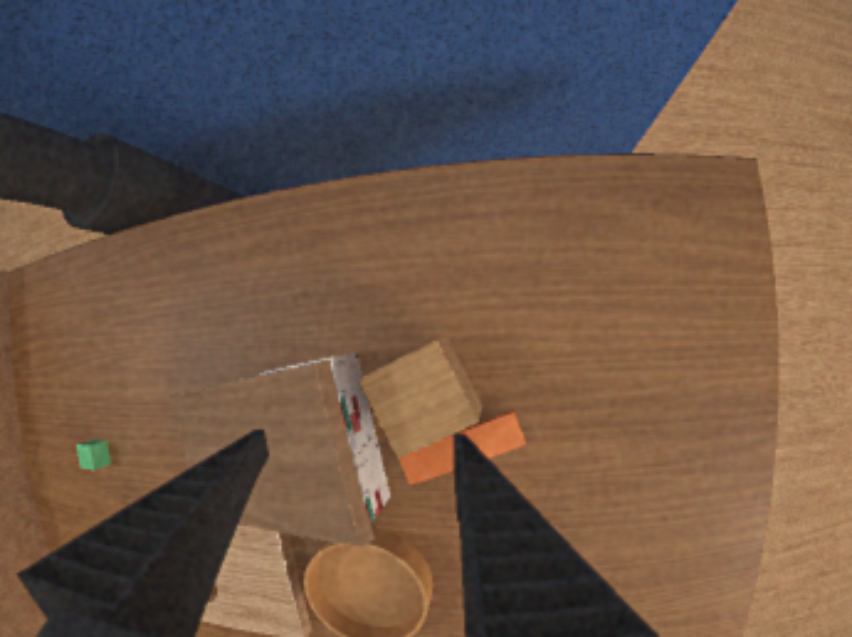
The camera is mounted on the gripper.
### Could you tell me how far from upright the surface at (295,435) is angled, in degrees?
66

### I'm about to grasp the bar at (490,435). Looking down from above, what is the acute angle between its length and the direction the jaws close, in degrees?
22

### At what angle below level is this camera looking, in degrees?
80

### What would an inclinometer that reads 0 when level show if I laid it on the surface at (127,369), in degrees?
0

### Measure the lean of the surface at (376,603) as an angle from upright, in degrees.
90

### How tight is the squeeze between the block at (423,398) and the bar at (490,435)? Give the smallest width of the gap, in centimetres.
0.5

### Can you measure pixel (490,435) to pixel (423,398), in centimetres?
6.0

